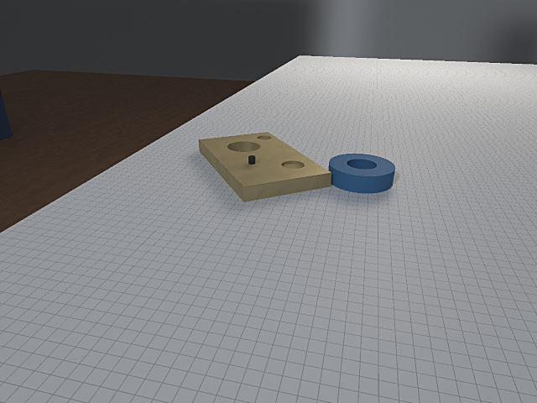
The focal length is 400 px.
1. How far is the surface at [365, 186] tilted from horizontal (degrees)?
90 degrees
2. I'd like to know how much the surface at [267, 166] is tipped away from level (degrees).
0 degrees
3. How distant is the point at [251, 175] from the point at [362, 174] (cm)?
11 centimetres
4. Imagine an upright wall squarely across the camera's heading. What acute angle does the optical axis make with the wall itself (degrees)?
64 degrees
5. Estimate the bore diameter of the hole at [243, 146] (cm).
4 centimetres
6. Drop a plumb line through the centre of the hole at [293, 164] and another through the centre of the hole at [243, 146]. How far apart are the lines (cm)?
8 centimetres
